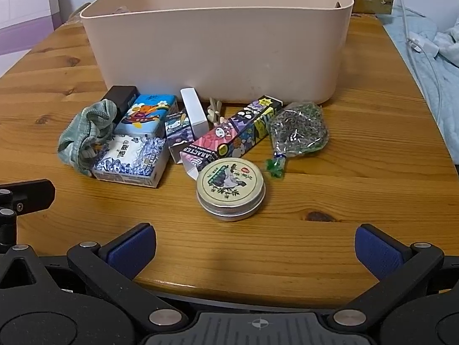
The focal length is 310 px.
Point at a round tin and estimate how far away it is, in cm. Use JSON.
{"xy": [231, 185], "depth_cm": 24.0}
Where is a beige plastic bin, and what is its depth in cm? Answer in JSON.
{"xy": [242, 34], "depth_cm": 26.9}
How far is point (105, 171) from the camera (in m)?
0.25
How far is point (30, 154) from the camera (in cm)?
29.5
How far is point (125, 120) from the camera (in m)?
0.30
